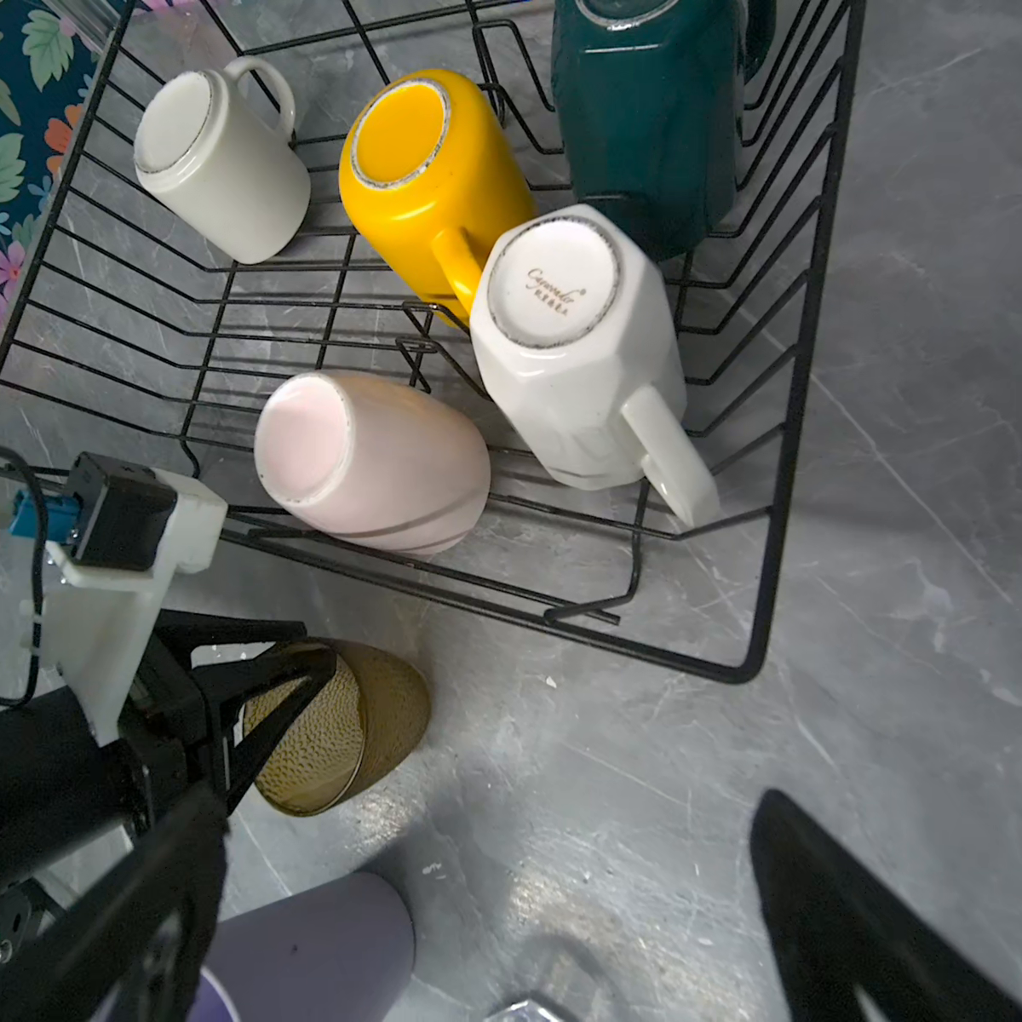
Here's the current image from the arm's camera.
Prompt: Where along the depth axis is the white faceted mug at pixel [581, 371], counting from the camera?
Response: 19.0 cm

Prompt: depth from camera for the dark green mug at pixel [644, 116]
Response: 22.4 cm

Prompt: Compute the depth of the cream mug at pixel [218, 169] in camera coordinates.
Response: 35.5 cm

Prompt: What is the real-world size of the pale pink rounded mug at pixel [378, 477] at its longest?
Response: 11.9 cm

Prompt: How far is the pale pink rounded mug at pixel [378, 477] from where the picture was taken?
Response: 23.9 cm

